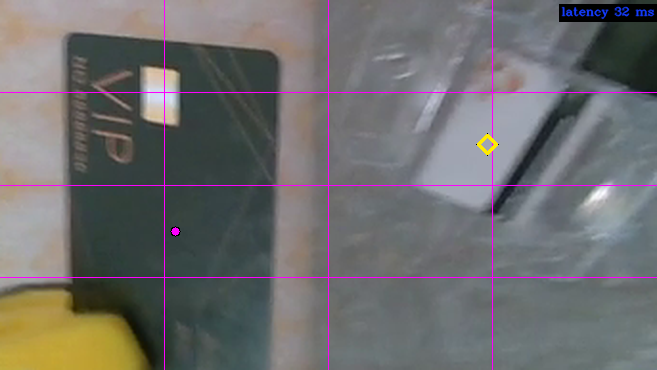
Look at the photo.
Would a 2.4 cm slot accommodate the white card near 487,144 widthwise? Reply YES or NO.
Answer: NO
